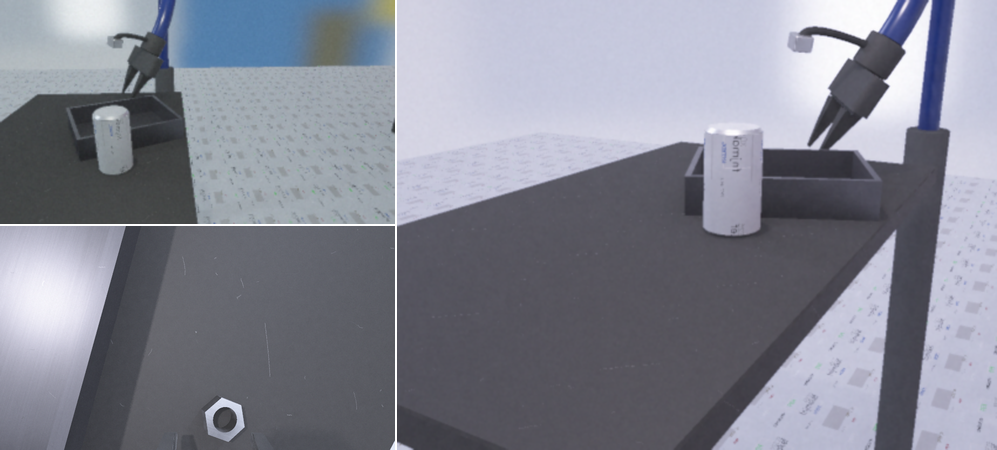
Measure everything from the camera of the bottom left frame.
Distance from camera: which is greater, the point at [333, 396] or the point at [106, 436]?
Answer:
The point at [333, 396] is the farther one.
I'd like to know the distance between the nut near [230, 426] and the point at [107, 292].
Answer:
My estimate is 4.7 inches.
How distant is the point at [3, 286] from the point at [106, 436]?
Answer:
Roughly 4.6 inches in a straight line.
